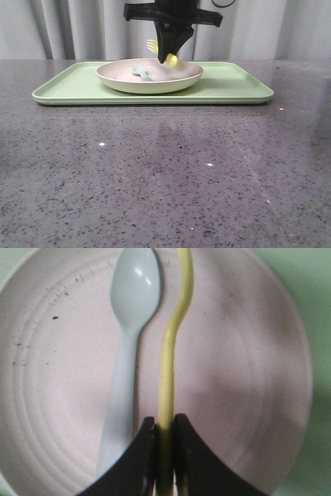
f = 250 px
camera-to-surface at (71, 297) minus camera-to-fork at (171, 346)?
a) 5 centimeters
b) 2 centimeters
=> a
What is the distance between the camera and the surface at (194, 365)?
a) 16 centimeters
b) 35 centimeters
c) 24 centimeters
d) 52 centimeters
=> a
Find the distance between the surface at (187, 302) and the camera.
a) 29 centimeters
b) 15 centimeters
=> b
Check: the surface at (159, 430) nearer than 15 centimeters to camera?
a) No
b) Yes
=> b
At what distance from the camera does the surface at (233, 280) appear?
a) 25 centimeters
b) 15 centimeters
c) 40 centimeters
=> b
What depth does the camera see the surface at (156, 270) at?
a) 15 centimeters
b) 59 centimeters
c) 30 centimeters
=> a
How far are the surface at (71, 297) and the surface at (156, 270) from each other?
a) 6 centimeters
b) 10 centimeters
=> a
